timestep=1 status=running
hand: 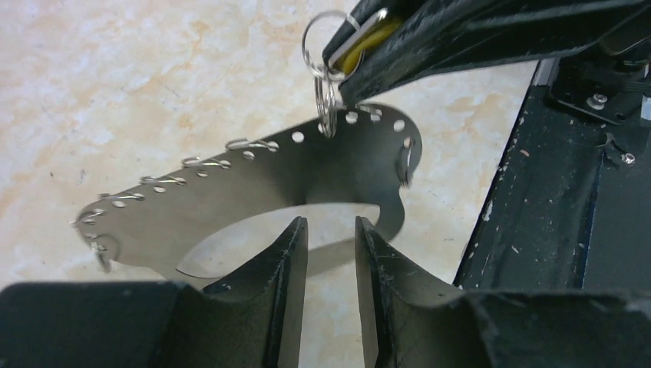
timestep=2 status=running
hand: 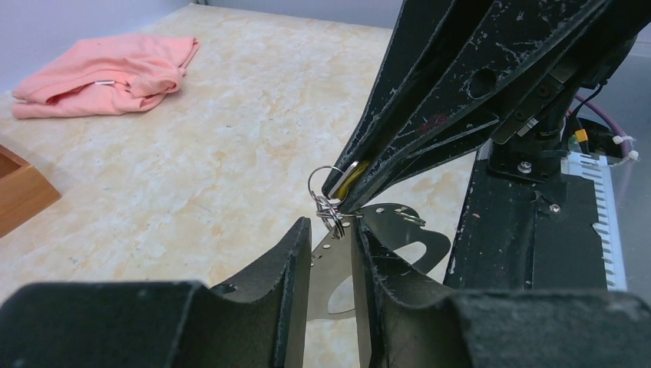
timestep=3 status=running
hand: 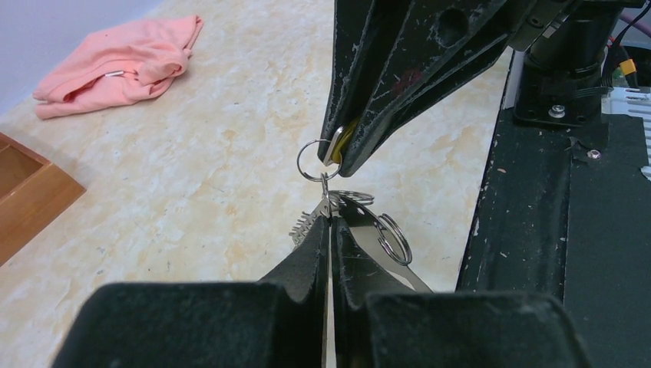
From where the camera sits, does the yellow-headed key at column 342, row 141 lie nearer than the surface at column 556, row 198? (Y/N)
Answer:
Y
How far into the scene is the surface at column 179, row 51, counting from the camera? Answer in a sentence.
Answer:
From where the picture was taken, the surface at column 179, row 51 is about 46.9 centimeters away.
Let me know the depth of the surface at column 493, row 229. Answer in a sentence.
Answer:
Seen from the camera, the surface at column 493, row 229 lies at a depth of 25.7 centimeters.
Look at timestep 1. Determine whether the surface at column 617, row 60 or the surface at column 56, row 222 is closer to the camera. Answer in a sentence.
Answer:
Looking at the surface at column 617, row 60 and the surface at column 56, row 222, what sits nearer the lens is the surface at column 56, row 222.
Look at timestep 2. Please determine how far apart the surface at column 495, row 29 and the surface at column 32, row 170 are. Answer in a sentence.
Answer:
As the crow flies, the surface at column 495, row 29 to the surface at column 32, row 170 is 41.6 centimeters.
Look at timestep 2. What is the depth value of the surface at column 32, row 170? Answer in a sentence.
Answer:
The scene depth at the surface at column 32, row 170 is 32.6 centimeters.
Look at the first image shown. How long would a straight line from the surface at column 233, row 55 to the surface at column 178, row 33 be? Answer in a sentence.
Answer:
Taking depth into account, the surface at column 233, row 55 and the surface at column 178, row 33 are 5.7 centimeters apart.
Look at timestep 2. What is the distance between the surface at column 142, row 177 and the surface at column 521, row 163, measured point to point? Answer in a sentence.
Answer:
The distance separating the surface at column 142, row 177 and the surface at column 521, row 163 is roughly 41.7 centimeters.
